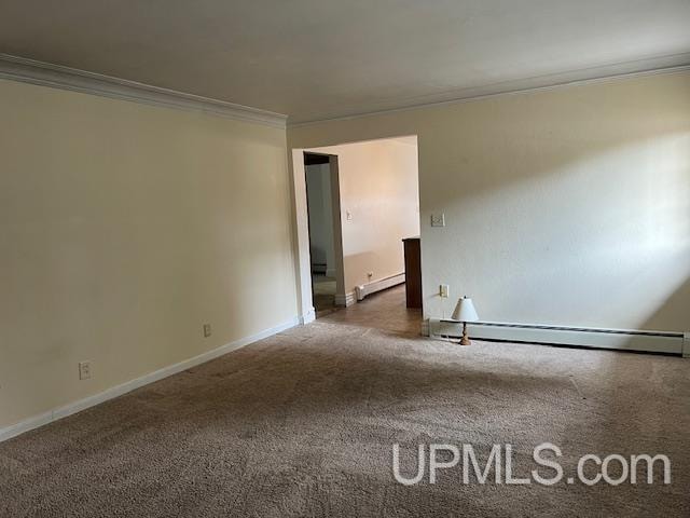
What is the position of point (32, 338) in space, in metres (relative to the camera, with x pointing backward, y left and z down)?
(-3.04, 1.93, 0.49)

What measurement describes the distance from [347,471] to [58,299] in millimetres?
2157

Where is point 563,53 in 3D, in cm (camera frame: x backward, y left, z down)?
(-332, -148, -139)

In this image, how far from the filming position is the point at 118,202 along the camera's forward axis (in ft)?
11.6

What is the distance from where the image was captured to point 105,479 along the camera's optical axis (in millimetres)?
2447

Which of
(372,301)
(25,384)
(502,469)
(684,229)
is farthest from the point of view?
(372,301)

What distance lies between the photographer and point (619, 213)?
394 centimetres

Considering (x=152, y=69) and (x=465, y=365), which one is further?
(x=465, y=365)

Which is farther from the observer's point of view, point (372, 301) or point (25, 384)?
point (372, 301)

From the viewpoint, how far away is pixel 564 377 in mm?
3520

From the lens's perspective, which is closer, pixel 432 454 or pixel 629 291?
pixel 432 454

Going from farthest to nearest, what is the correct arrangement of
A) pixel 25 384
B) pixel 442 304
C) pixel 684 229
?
pixel 442 304, pixel 684 229, pixel 25 384

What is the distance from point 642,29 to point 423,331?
2994mm

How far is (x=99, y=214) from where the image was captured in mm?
3404

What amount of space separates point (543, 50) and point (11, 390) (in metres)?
3.96

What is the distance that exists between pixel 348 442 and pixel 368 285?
4337 mm

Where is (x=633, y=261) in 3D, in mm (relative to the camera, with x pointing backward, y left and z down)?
(-3941, -2320, 22)

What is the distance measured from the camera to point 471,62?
3404 millimetres

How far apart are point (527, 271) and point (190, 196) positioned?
299 cm

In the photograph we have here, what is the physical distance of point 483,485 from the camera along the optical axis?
2268 mm

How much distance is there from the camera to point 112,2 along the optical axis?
7.11 feet

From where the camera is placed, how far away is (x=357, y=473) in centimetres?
240

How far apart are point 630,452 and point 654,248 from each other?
2023mm
